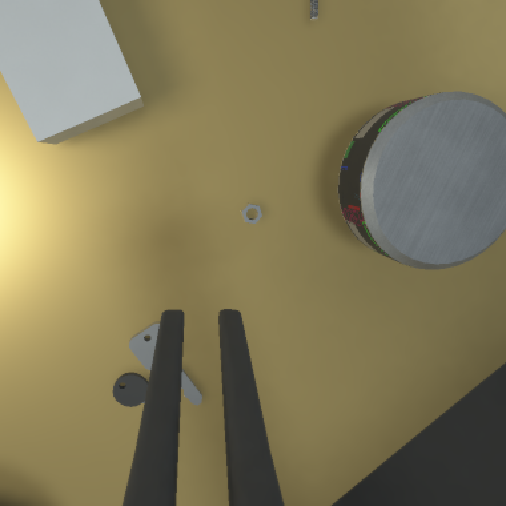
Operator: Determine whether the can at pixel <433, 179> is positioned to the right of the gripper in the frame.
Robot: yes
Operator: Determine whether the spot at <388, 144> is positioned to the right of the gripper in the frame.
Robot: yes
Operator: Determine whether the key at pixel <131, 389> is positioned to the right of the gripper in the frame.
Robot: no
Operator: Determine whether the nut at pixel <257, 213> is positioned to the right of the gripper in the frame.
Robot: yes
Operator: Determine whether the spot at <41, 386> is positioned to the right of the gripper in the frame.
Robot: no
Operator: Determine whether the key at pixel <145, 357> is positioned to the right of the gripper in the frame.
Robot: no
